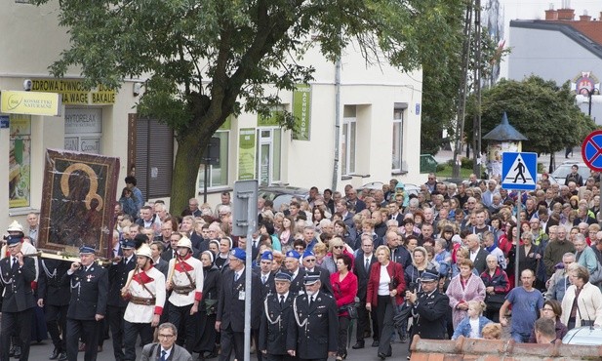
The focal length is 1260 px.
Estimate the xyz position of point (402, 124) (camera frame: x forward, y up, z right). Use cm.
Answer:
(4334, 194, 350)

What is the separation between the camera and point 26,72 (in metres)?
25.9

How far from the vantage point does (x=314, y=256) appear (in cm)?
1681

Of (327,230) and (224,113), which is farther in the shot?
(224,113)

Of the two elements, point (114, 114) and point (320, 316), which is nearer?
point (320, 316)

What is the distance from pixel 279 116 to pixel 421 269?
10.7 metres

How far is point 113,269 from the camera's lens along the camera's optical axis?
1659 cm

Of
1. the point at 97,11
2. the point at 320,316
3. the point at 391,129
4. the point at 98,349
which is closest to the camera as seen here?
the point at 320,316

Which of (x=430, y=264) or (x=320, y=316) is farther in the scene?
(x=430, y=264)

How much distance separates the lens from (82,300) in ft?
51.2

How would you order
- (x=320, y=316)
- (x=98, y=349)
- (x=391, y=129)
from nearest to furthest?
1. (x=320, y=316)
2. (x=98, y=349)
3. (x=391, y=129)

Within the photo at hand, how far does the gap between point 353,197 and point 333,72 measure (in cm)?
1133

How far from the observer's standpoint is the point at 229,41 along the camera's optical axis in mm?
24312

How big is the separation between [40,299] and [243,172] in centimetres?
1824

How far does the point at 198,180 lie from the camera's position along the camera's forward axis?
105 ft

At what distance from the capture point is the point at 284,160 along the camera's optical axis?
3647cm

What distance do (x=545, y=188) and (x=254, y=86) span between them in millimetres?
7778

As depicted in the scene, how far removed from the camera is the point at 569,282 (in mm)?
16156

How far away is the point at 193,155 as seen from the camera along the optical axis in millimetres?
24812

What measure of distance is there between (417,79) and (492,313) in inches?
1041

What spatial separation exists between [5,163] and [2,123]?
0.84 m

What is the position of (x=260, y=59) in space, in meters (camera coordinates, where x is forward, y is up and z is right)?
(24.86, 2.40, -0.81)

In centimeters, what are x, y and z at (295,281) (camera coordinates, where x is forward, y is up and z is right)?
(1480, -119, -7)
